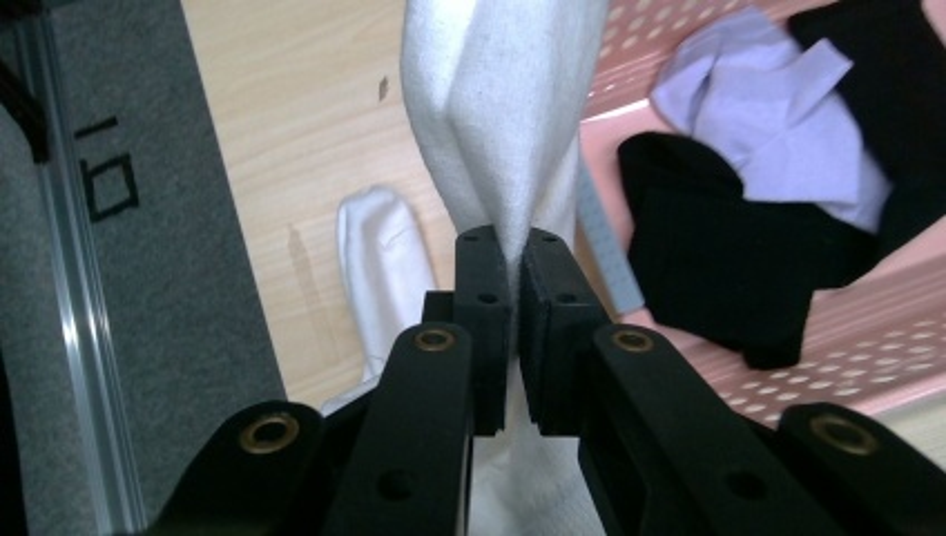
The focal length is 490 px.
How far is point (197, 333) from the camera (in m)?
0.962
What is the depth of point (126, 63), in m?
1.055
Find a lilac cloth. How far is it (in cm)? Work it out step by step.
Position in the image: (770, 101)
Endpoints: (698, 32), (881, 209)
Size in pixels = sqrt((881 - 698)**2 + (209 - 32)**2) = 255 px
True size ~ 13.8 cm
Distance from the camera = focal length * true size / size in pixels = 490 * 13.8 / 255 = 26.5 cm
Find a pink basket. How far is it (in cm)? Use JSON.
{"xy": [824, 336], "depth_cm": 26.0}
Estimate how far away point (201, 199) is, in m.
0.997
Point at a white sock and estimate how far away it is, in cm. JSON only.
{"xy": [507, 123], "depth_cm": 10.0}
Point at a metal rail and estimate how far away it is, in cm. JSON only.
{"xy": [72, 278], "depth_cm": 98.4}
